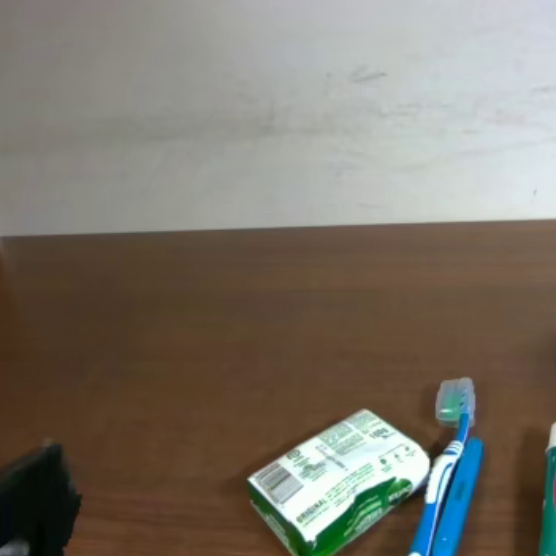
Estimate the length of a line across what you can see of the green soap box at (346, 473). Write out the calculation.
Real size ≈ 8.5 cm
Opposite edges: (272, 530), (399, 433)
Apparent size = √((399 - 272)² + (530 - 433)²) = 160 px
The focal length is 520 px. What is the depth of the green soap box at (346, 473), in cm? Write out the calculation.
Distance from the camera = focal length · real size / apparent size = 520 · 8.5 / 160 = 27.6 cm
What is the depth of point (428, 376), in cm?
37.8
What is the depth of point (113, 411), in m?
0.373
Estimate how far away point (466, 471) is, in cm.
28.2
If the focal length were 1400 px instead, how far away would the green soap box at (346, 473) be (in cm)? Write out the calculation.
Distance from the camera = focal length · real size / apparent size = 1400 · 8.5 / 160 = 74.4 cm
